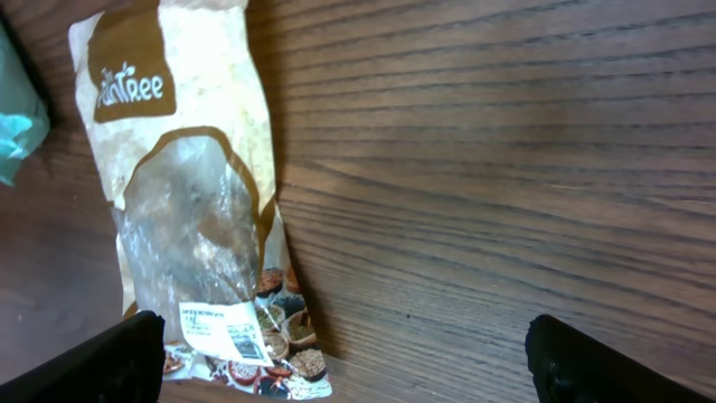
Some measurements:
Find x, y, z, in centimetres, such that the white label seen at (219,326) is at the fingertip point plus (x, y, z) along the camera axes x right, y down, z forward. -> [-6.9, 3.0, 9.1]
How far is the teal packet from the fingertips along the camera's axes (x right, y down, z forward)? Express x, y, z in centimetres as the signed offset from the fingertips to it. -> [-20.0, -8.7, 12.3]
